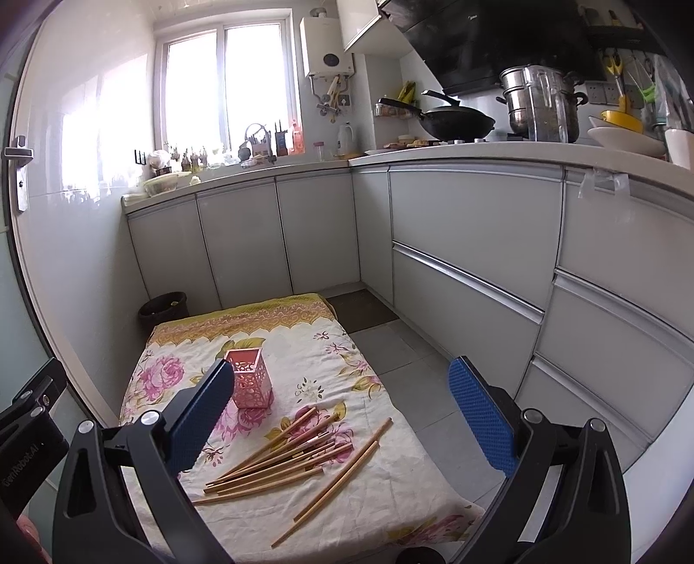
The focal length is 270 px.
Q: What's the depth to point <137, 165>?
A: ~111.5 cm
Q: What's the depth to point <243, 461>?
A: ~35.2 cm
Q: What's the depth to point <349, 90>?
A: ~156.1 cm
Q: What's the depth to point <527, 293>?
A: ~52.5 cm
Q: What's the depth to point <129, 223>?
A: ~100.2 cm
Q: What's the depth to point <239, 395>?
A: ~46.2 cm
